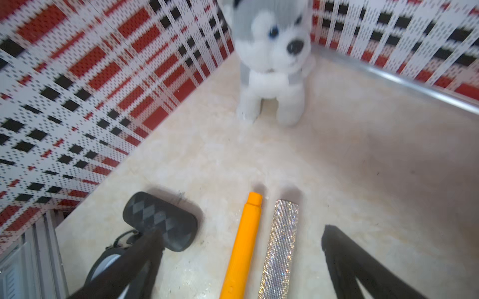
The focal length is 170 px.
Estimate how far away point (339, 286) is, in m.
0.082
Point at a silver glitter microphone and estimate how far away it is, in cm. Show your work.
Position in the image: (277, 270)
Edges: (267, 248), (293, 253)
Size in the image = sqrt((293 - 267)**2 + (253 - 248)**2) = 26 px
Real size ~ 3.6 cm
Depth = focal length * real size / size in the image = 170 * 3.6 / 26 = 23.5 cm
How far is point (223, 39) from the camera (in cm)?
50.5
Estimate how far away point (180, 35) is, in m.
0.417
